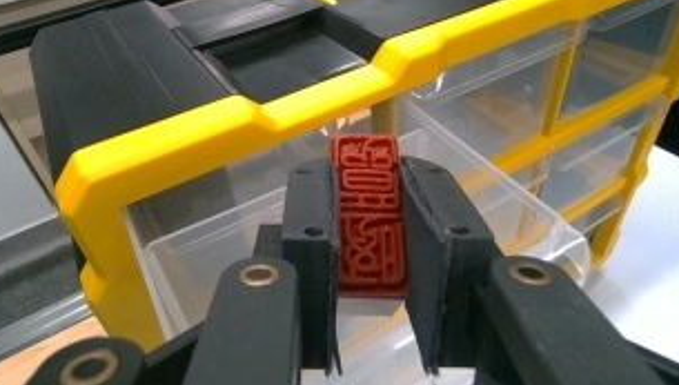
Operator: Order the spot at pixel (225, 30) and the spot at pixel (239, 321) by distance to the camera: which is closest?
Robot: the spot at pixel (239, 321)
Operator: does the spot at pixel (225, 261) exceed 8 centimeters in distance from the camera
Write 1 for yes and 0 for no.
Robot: 1
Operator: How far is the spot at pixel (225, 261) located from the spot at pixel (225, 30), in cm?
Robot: 11.1 centimeters
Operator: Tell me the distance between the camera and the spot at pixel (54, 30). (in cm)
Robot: 23.9 centimeters
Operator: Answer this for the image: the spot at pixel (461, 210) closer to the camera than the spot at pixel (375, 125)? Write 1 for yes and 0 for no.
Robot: 1
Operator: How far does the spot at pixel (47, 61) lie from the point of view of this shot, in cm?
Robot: 21.2 centimeters
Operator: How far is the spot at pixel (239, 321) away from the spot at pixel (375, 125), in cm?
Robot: 15.7 centimeters
